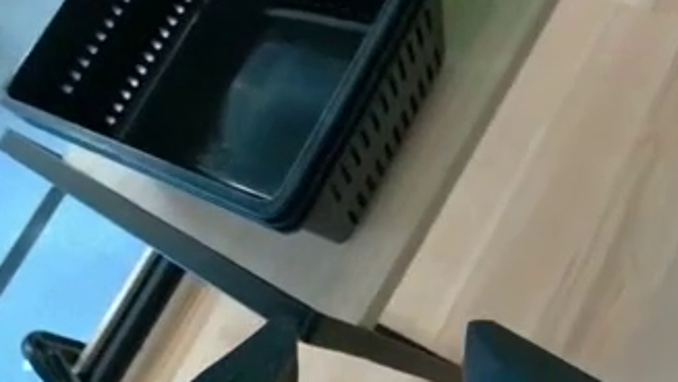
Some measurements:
Operator: The black basket at (233,63) right or left of gripper?
Robot: left
Operator: Would the fingertips stop short of being level with the black basket at (233,63) if the gripper moved 30 cm the way it points? Yes or no?
Robot: no
